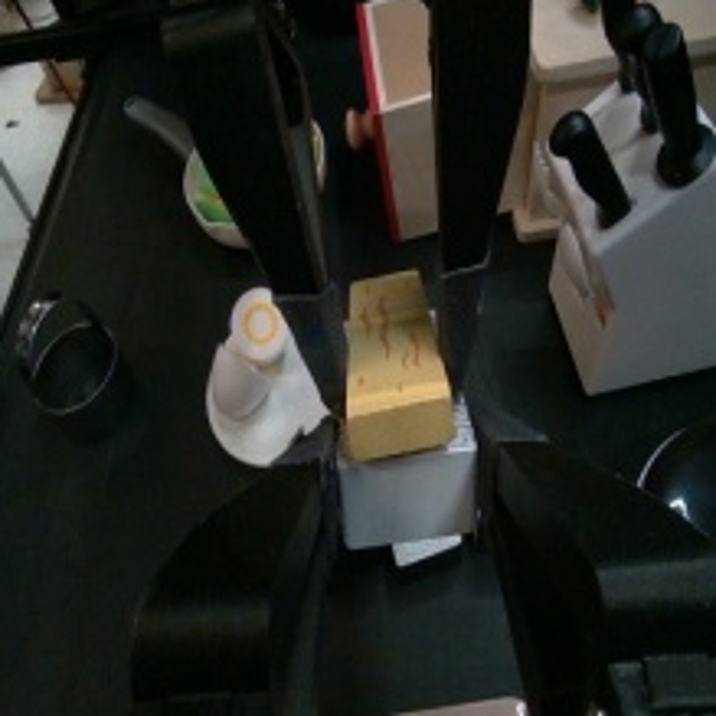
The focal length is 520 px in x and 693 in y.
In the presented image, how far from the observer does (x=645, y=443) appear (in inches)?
12.43

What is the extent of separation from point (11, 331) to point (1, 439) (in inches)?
3.50

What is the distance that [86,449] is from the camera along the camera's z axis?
0.389m

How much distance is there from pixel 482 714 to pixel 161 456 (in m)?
0.254

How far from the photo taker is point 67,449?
1.281ft

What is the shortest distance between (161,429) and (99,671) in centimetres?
12.9

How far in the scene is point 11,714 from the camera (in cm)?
30.6

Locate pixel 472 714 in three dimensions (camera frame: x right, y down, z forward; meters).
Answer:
(0.058, 0.136, 0.254)

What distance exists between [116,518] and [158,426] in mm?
58

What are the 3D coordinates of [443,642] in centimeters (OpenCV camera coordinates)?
(4.8, 12.1, 28.5)

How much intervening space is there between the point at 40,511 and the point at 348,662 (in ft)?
0.777

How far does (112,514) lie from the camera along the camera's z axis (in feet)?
1.182

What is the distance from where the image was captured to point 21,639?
0.326 metres

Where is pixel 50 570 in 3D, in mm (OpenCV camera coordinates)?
(-204, 106, 345)

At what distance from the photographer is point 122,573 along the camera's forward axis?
33.8 cm

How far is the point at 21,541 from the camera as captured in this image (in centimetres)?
35.9

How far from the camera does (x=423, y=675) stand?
0.279 metres

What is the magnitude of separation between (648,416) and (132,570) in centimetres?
34.6
